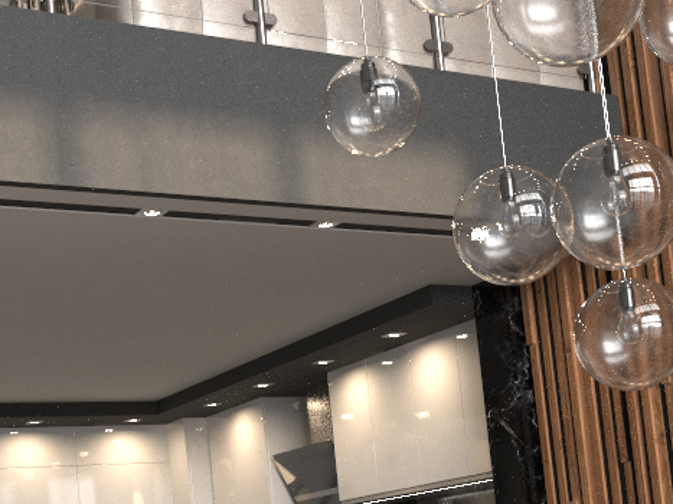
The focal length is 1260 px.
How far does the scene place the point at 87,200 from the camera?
4417 mm

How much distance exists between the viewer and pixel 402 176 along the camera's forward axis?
16.4ft

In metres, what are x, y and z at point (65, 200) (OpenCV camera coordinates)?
(-0.93, -0.17, 4.39)

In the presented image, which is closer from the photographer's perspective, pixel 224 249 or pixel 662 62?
pixel 224 249

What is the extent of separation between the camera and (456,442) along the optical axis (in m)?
6.69

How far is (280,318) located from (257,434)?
212 cm

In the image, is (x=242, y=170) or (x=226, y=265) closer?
(x=242, y=170)

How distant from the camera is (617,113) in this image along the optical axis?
5.74 meters

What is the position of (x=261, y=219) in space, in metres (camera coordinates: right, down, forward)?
(-0.29, -0.12, 4.89)

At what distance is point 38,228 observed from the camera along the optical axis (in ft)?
15.3

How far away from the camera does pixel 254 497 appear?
854cm

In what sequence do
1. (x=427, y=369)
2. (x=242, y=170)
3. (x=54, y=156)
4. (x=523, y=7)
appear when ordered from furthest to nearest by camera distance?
(x=427, y=369) → (x=242, y=170) → (x=54, y=156) → (x=523, y=7)

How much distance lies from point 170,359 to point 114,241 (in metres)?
2.57

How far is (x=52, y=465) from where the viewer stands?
880 centimetres

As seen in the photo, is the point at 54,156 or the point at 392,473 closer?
the point at 54,156

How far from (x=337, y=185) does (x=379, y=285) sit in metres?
1.38

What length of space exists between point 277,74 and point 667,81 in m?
1.74

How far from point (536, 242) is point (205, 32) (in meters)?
2.61

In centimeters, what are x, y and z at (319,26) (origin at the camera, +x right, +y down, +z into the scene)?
(-7, -85, 509)

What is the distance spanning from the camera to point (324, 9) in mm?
5128

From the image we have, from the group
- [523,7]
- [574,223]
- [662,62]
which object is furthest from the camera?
[662,62]

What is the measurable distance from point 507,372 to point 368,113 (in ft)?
12.5

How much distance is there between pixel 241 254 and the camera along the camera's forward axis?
531 cm
